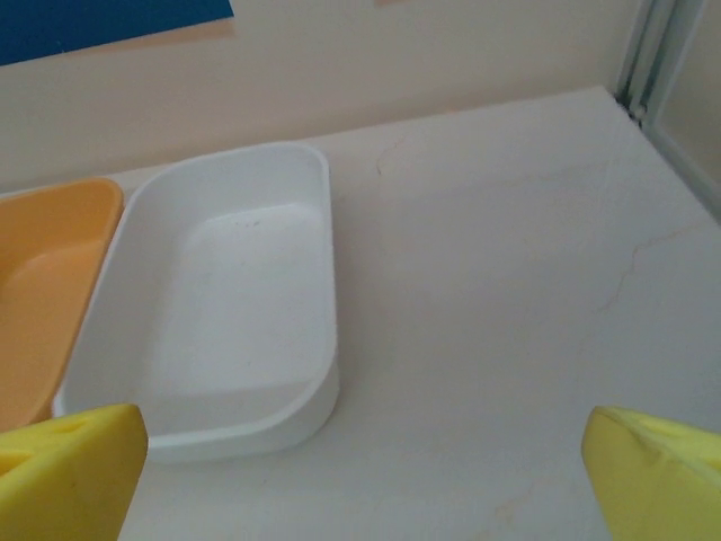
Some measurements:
> The surface at x=157, y=416: less than 70 centimetres from camera?
yes
> Is the surface at x=205, y=468 less than 10 centimetres away from where the picture was taken?
no
> What is the distance between the camera and the surface at x=269, y=167 in cm?
38 centimetres
> Work out how far the surface at x=514, y=167 is from the camera's viewpoint. I need it in cm.
40 centimetres
> Please compute the straight-line distance between the surface at x=157, y=416 and the surface at x=269, y=167. I need it in cm.
21 centimetres
> What's the distance from my viewpoint to the surface at x=585, y=310 in cm?
30 centimetres
> Please report the distance between the lens and the surface at x=214, y=480. I need it in cm.
26 centimetres
> What's the distance to the surface at x=592, y=516 from the camera position in cm?
22 centimetres
